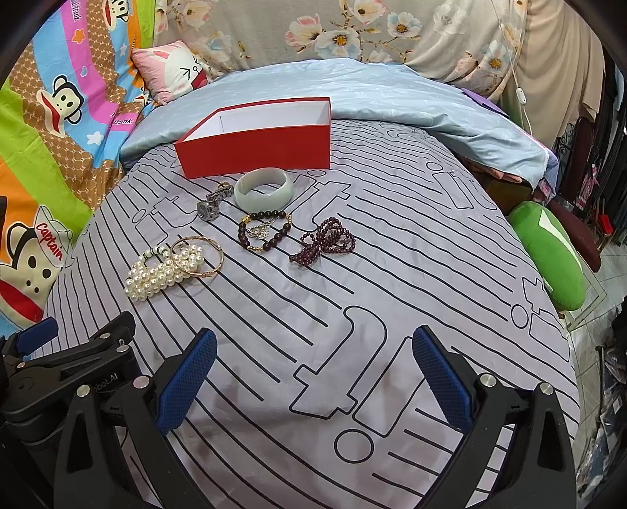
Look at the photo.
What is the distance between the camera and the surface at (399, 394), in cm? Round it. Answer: Estimated at 14 cm.
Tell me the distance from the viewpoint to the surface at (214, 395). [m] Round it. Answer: It's about 0.15 m away.
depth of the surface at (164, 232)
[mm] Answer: Looks like 258 mm.
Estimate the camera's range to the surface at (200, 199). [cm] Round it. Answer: That's 30 cm.
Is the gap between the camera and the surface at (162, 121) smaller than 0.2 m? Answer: No
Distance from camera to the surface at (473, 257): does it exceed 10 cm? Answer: Yes
